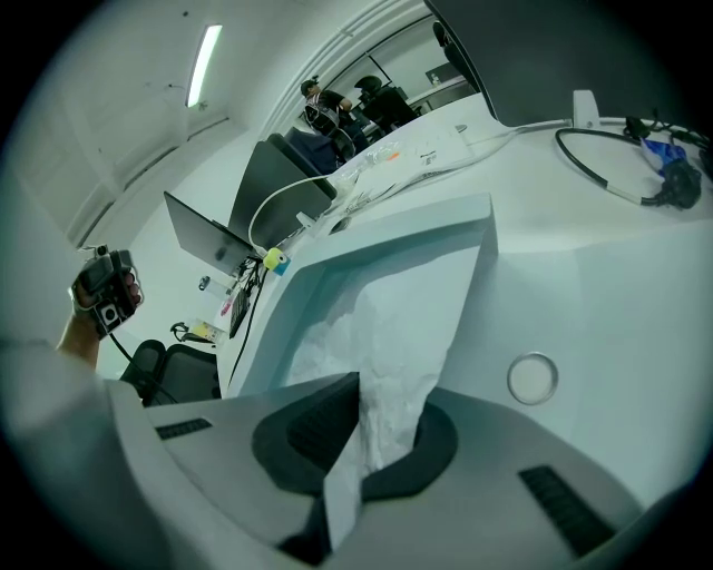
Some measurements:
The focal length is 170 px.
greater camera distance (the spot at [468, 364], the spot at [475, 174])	The spot at [475, 174].
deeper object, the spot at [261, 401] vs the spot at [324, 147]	The spot at [324, 147].
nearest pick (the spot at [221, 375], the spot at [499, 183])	The spot at [499, 183].
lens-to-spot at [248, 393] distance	15.0 centimeters.
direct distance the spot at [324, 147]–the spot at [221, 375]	132.6 centimeters.
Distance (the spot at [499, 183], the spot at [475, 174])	4.2 centimeters.
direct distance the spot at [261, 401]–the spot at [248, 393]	13.7 centimeters.
